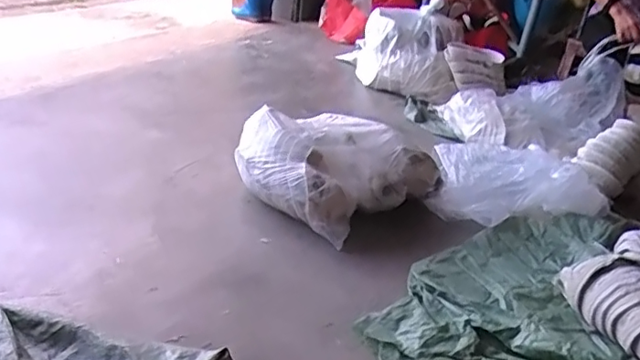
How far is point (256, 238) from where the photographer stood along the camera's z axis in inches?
54.29

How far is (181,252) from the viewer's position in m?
1.29

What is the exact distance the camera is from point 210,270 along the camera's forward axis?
49.45 inches

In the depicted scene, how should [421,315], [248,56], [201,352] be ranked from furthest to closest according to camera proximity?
[248,56] > [421,315] > [201,352]

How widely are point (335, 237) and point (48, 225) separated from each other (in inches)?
26.62

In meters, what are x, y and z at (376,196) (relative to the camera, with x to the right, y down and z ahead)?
(0.142, 0.043, 1.414)

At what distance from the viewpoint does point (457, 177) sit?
60.81 inches

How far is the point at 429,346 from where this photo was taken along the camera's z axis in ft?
3.49

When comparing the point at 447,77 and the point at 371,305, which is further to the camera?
the point at 447,77

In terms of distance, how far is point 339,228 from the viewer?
4.461 feet

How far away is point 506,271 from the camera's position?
135.3 centimetres

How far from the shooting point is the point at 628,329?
43.01 inches

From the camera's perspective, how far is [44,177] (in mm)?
1425

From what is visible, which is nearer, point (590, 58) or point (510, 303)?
point (510, 303)

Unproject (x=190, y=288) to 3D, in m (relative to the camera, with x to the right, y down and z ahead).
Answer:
(-0.278, 0.233, 1.201)

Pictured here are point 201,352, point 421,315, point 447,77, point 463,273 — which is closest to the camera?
point 201,352

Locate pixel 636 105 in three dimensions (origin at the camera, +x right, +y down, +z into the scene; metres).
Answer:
(1.210, -0.285, 2.135)

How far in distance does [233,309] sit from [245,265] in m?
0.15

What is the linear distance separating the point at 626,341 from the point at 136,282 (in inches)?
39.32

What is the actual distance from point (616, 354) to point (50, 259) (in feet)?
3.91

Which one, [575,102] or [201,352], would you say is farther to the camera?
[575,102]

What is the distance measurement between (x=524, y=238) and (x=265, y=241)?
2.155 ft

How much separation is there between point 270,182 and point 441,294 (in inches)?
19.08
